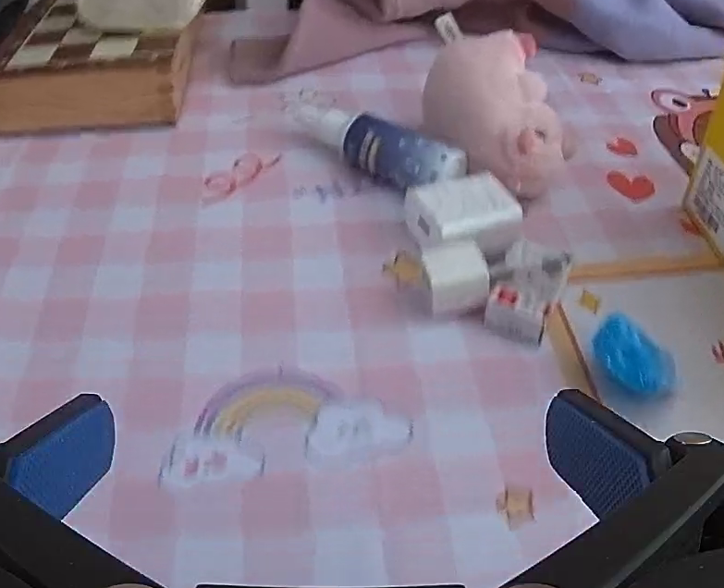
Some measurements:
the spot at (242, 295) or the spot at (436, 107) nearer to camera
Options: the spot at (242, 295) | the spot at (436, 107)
the spot at (242, 295)
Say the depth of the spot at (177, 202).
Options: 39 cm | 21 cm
39 cm
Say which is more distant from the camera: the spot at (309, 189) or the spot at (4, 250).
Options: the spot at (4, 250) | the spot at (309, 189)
the spot at (309, 189)
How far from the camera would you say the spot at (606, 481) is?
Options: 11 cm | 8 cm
11 cm
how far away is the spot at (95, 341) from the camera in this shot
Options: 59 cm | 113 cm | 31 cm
31 cm
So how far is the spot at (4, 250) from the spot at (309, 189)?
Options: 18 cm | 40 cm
18 cm
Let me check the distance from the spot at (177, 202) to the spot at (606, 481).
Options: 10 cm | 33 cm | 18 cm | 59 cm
33 cm
